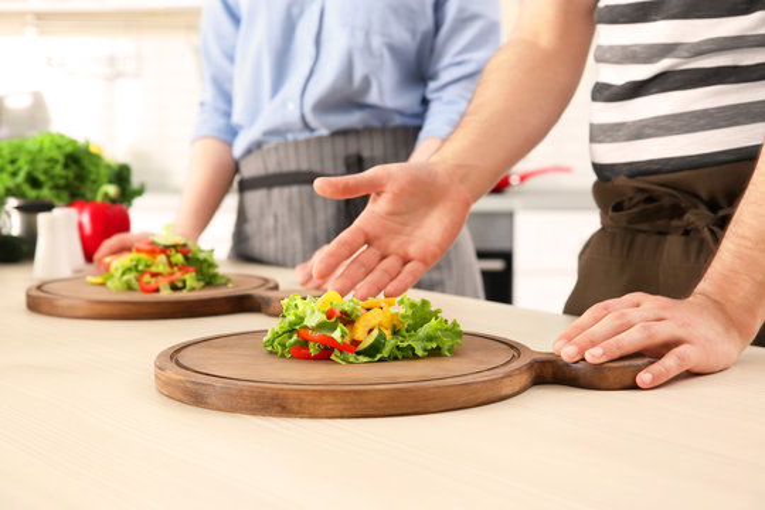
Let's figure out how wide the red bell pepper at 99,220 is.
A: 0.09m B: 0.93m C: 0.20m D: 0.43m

A

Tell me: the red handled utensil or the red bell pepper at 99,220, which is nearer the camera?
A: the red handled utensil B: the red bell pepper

B

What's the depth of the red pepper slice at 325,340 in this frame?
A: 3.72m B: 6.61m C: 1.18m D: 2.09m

C

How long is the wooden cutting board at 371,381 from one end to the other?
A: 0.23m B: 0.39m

B

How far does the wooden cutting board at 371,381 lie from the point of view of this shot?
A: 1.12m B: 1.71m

A

